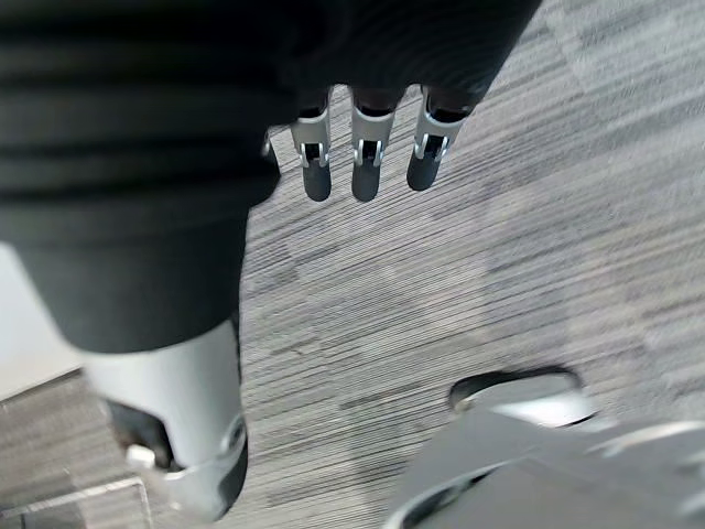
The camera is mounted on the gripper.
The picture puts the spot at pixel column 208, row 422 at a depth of 7.1cm.
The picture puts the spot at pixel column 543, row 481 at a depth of 19.6cm.
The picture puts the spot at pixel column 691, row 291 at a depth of 46.2cm.
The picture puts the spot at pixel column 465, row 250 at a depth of 55.0cm.
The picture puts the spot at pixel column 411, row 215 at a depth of 57.6cm.
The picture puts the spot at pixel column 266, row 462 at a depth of 62.5cm.
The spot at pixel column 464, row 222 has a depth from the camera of 55.4cm.
